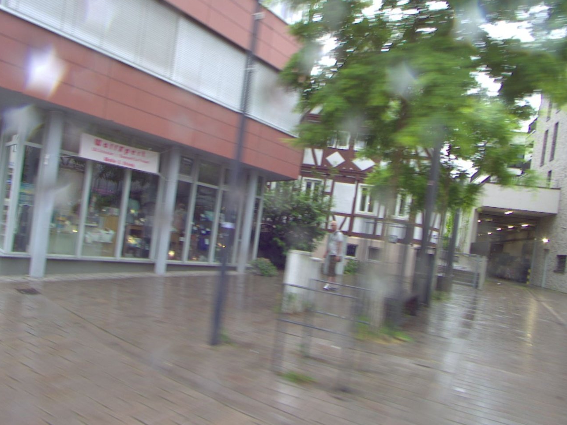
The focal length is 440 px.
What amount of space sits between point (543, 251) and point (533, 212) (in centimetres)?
254

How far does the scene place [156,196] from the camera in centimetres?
1122

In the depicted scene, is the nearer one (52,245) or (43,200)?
(43,200)

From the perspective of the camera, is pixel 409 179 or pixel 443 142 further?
pixel 409 179

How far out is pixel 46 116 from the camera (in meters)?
8.67

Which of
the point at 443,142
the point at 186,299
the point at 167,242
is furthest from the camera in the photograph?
the point at 167,242

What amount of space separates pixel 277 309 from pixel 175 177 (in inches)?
181

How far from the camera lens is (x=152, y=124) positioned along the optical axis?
380 inches

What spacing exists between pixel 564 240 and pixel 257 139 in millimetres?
21260

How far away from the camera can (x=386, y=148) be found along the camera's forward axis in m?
7.62

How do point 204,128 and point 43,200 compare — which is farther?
point 204,128

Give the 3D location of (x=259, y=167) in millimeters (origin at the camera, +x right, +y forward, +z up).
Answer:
(-697, 12586, 1237)

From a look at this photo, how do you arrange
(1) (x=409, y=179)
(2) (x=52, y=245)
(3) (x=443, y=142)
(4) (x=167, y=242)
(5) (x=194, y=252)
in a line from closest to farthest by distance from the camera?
1. (3) (x=443, y=142)
2. (2) (x=52, y=245)
3. (4) (x=167, y=242)
4. (5) (x=194, y=252)
5. (1) (x=409, y=179)

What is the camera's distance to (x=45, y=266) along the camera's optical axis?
8606 millimetres

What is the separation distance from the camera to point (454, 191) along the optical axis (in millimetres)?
14572

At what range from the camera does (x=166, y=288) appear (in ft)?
29.6

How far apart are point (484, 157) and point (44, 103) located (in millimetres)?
10199

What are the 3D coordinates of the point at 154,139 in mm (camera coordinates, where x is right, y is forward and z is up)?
(-3071, 10292, 1676)

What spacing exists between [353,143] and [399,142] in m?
2.17

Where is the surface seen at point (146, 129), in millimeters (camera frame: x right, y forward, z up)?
(-3029, 9549, 1758)

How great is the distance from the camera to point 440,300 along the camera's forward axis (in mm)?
12583

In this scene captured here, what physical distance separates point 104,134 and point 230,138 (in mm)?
3159

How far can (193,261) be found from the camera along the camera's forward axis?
12.2 m
